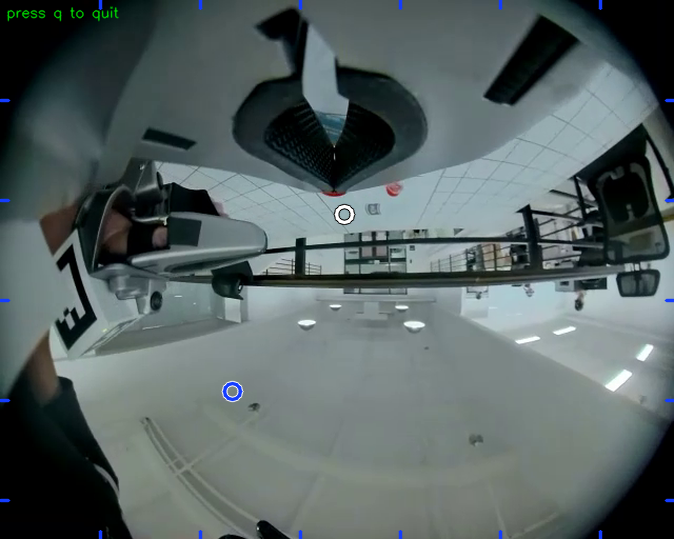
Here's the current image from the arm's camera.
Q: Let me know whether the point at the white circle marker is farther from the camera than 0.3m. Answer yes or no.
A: Yes
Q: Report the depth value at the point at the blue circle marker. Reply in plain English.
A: I'd estimate 2.86m.
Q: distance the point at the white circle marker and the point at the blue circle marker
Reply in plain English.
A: Around 4.61m.
